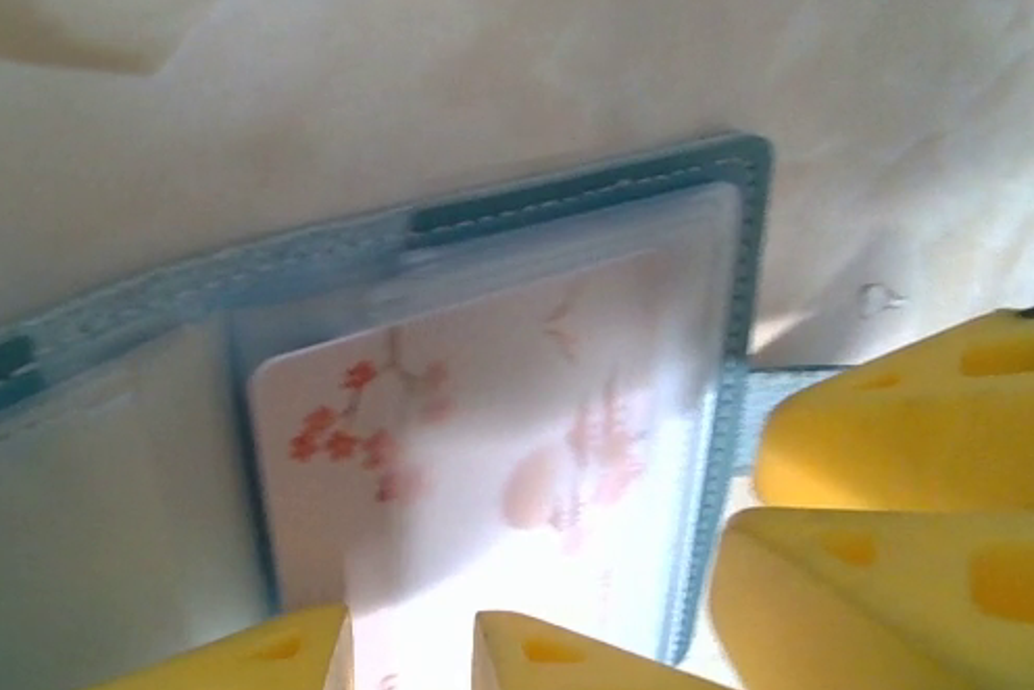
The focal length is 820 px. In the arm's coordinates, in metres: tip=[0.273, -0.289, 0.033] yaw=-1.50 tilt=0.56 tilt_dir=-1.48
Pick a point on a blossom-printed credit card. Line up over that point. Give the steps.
Blossom-printed credit card: at (478, 455)
Spot straight below the gripper: (373, 599)
Error right in the picture ≈ 0.015 m
Error up in the picture ≈ 0.016 m
Picture right, in the arm's axes = (cos(yaw), sin(yaw)) = (cos(-1.50), sin(-1.50)) = (0.071, -0.997)
Picture up, in the arm's axes = (-sin(yaw), cos(yaw)) = (0.997, 0.071)
Move = error right × picture right + error up × picture up = 0.015 × (0.071, -0.997) + 0.016 × (0.997, 0.071) = (0.017, -0.014) m
Goal = tip + move = (0.273, -0.289) + (0.017, -0.014) = (0.290, -0.303) m
Distance to move = √(0.017² + (-0.014)²) = 0.022 m
Lined up to begin with (within 0.02 m)? 0.022 ≥ 0.02, so no
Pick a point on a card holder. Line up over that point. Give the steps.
Card holder: at (19, 520)
Spot straight below the gripper: (373, 599)
Error right in the picture ≈ -0.036 m
Error up in the picture ≈ 0.022 m
Picture right, in the arm's axes = (cos(yaw), sin(yaw)) = (cos(-1.50), sin(-1.50)) = (0.071, -0.997)
Picture up, in the arm's axes = (-sin(yaw), cos(yaw)) = (0.997, 0.071)
Move = error right × picture right + error up × picture up = -0.036 × (0.071, -0.997) + 0.022 × (0.997, 0.071) = (0.019, 0.037) m
Goal = tip + move = (0.273, -0.289) + (0.019, 0.037) = (0.292, -0.252) m
Distance to move = √(0.019² + 0.037²) = 0.042 m
Lined up to begin with (within 0.02 m)? 0.042 ≥ 0.02, so no
